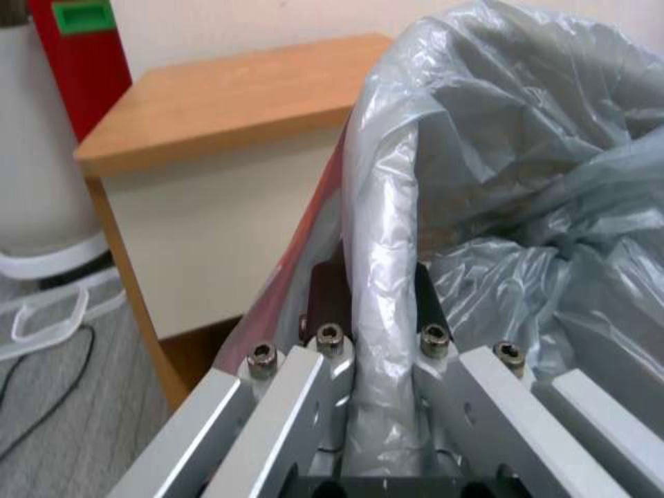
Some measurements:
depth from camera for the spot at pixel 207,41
22 in

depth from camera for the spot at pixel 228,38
23 in

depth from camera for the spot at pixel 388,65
4 in

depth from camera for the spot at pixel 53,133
30 in

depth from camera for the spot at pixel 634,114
5 in

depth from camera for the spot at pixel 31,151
30 in

